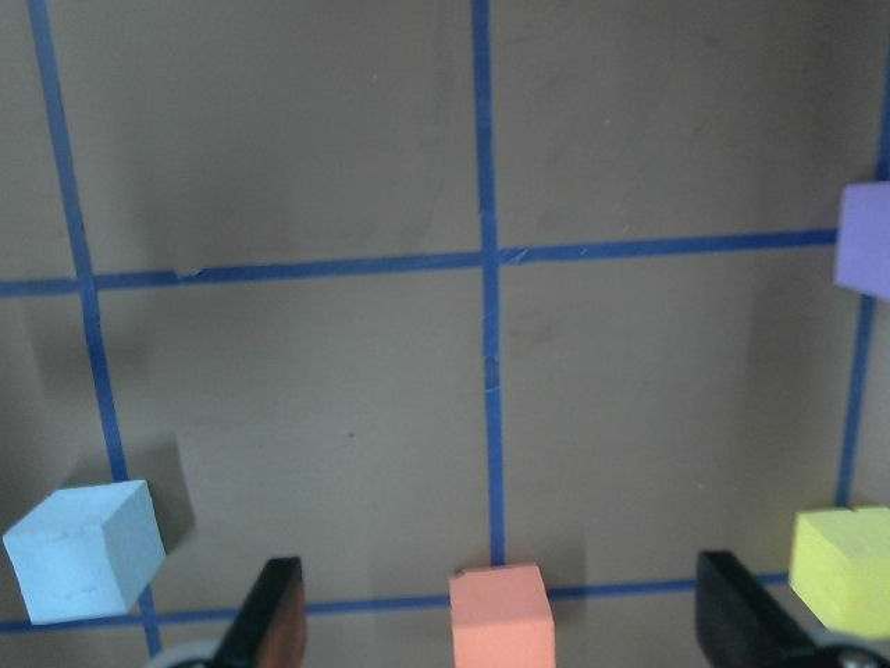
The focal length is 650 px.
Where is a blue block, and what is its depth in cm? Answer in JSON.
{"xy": [85, 550], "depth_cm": 36.4}
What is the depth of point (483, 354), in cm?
40.6
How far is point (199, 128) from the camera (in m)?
0.369
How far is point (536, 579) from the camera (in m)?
0.426
